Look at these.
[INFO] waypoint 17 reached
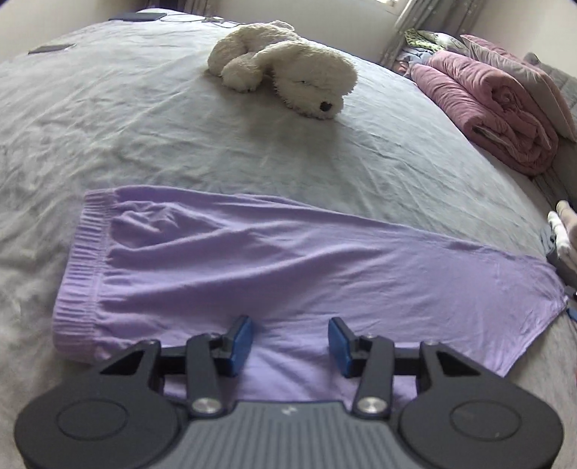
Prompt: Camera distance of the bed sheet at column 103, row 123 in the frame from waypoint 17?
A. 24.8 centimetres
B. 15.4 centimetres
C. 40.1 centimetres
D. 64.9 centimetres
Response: A

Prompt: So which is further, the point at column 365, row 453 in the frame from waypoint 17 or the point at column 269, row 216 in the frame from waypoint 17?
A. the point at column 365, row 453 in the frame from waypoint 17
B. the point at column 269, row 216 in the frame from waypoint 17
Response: B

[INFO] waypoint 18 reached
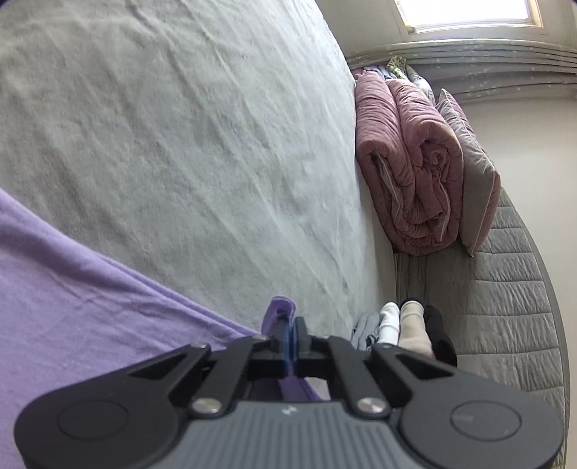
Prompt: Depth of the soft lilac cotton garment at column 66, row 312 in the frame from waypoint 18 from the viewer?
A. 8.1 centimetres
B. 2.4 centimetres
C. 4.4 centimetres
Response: A

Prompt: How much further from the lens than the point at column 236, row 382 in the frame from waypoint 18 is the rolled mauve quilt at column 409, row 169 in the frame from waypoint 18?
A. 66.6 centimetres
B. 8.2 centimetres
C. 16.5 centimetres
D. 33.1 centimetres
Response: A

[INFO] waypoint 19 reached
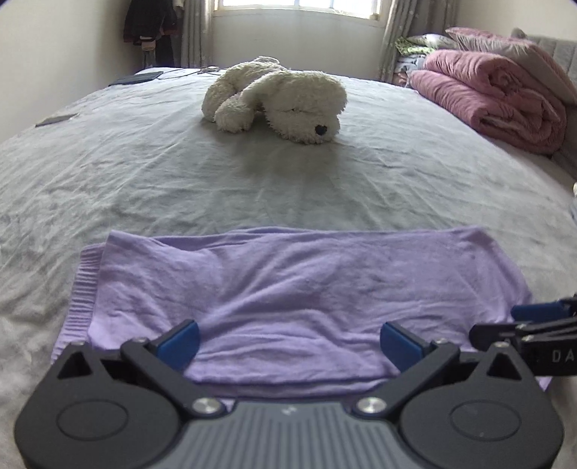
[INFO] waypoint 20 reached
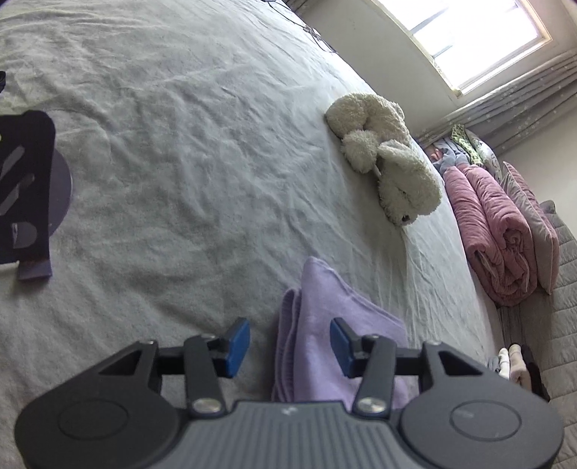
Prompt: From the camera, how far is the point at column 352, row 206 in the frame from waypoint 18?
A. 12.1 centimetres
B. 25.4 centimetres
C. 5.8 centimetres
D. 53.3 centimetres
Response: D

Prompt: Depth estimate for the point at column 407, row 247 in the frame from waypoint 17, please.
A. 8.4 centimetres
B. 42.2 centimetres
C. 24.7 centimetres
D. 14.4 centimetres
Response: C

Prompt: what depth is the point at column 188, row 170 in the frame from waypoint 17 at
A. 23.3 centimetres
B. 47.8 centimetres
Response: A

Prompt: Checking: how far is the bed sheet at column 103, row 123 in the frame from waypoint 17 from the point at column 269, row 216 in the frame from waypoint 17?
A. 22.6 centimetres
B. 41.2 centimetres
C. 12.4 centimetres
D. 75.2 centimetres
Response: A

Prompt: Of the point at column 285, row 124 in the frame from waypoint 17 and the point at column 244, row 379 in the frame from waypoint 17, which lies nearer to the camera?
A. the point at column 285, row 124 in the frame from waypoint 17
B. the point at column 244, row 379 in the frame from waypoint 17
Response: B

